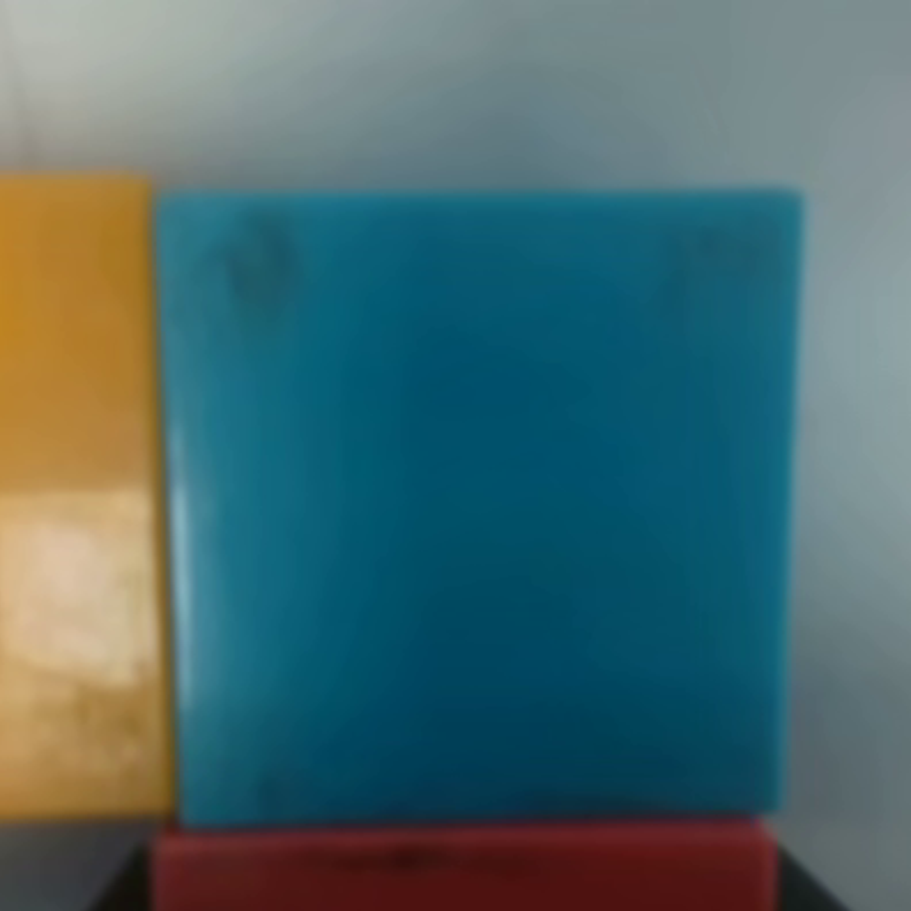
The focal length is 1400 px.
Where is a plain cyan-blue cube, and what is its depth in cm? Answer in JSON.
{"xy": [481, 426], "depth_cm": 8.9}
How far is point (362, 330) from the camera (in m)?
0.09
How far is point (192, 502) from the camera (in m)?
0.09
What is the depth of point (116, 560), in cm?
8.9
